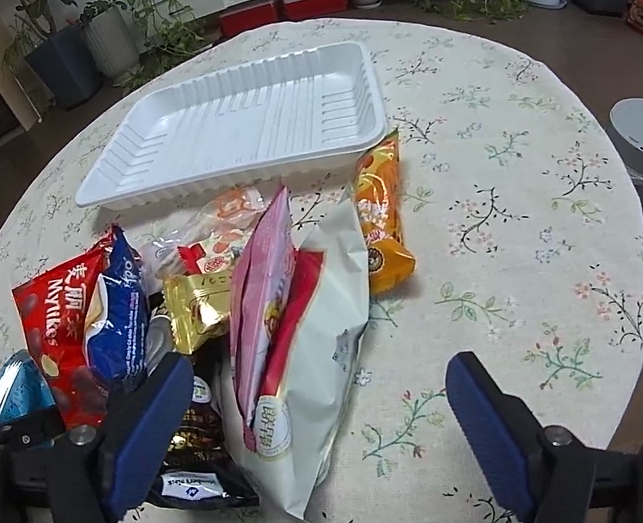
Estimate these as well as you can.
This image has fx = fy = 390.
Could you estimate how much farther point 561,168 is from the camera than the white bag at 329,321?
58 millimetres
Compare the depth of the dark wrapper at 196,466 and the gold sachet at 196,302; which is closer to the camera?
the dark wrapper
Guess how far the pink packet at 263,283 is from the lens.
165 millimetres
